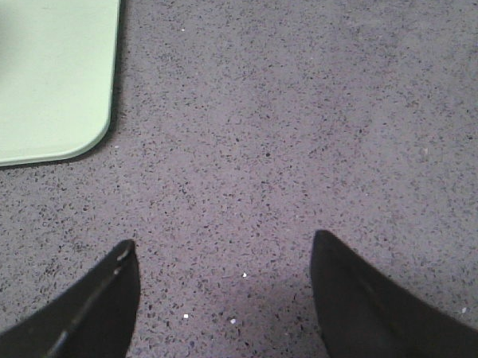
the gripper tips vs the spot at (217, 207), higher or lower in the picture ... lower
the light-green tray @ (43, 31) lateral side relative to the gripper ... left
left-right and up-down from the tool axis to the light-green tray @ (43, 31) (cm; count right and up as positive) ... -18.0, 5.1
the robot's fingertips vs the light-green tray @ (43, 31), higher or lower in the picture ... lower
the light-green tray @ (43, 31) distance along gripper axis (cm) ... 30.9
